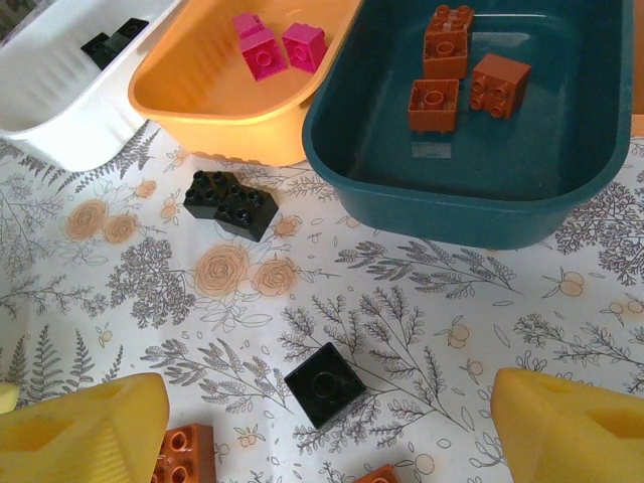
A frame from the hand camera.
<question>Is the white tray at (60, 121) to the left of the fingers? (Y/N)</question>
<answer>Y</answer>
<question>Hey, can you tell whether the gripper is left or right of the teal tray at (463, 201) in this picture?</question>
<answer>left</answer>
<question>Which way must the lone black lego at (324, 384) move to reach the teal tray at (463, 201), left or right?</question>
<answer>right</answer>
<question>Imagine someone sliding the orange-yellow tray at (201, 91) over to the lone black lego at (324, 384). Right or left, in the image?</question>
<answer>right</answer>
<question>To end up at the teal tray at (463, 201), does the white tray at (60, 121) have to move farther from the camera or closer to it?</question>
<answer>closer</answer>
<question>In the photo, which way is away from the teal tray at (463, 201) for the gripper, vertically speaking?</question>
<answer>down</answer>
